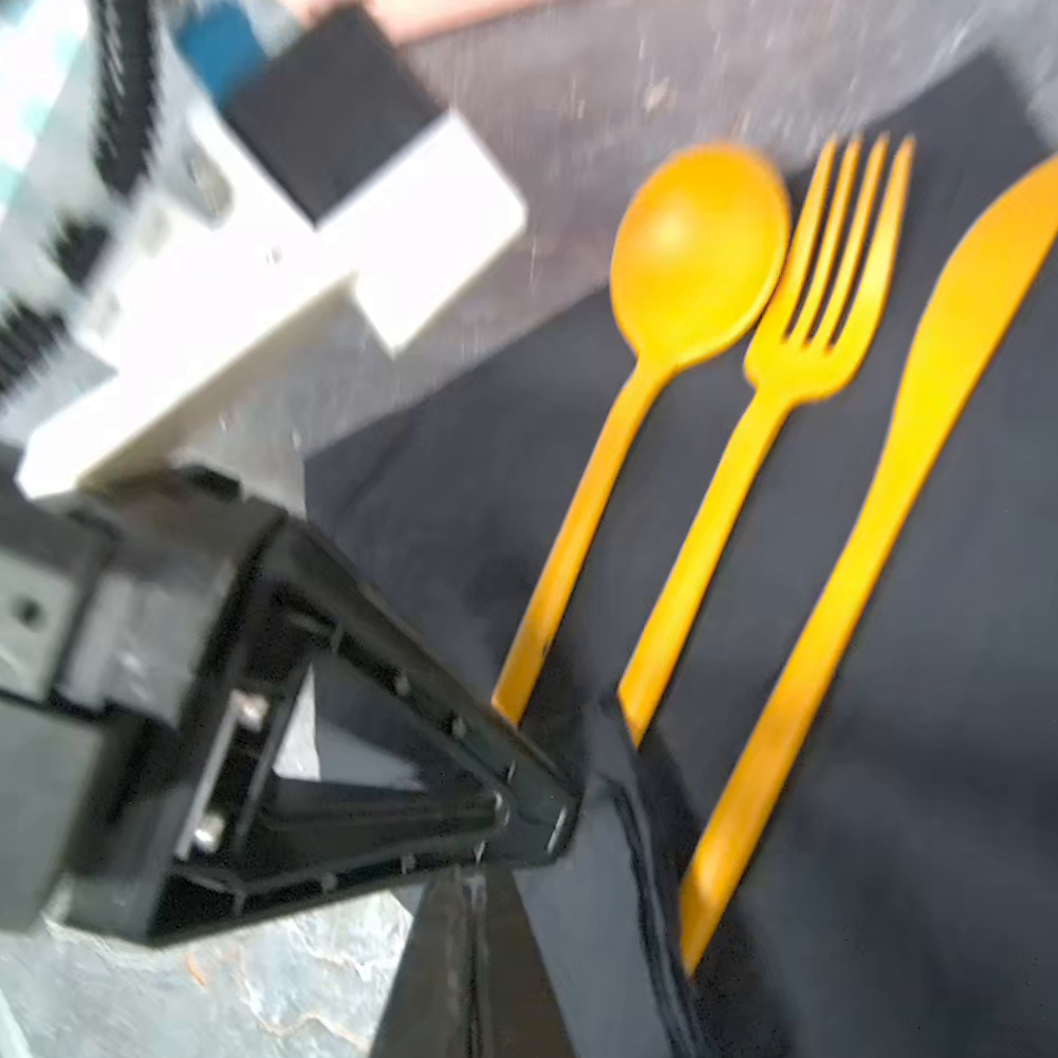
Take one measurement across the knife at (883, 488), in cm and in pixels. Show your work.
Actual span ~ 14.8 cm
Edges: (680, 899), (1046, 160)
Apparent span = sqrt((1046 - 680)**2 + (899 - 160)**2) = 825 px
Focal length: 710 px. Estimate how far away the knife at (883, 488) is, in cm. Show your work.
Distance from the camera = focal length * actual span / apparent span = 710 * 14.8 / 825 = 12.7 cm
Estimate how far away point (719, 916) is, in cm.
13.0
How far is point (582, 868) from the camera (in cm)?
14.9
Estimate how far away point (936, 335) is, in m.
0.137
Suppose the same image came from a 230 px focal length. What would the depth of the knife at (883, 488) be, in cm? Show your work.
Distance from the camera = focal length * actual span / apparent span = 230 * 14.8 / 825 = 4.1 cm
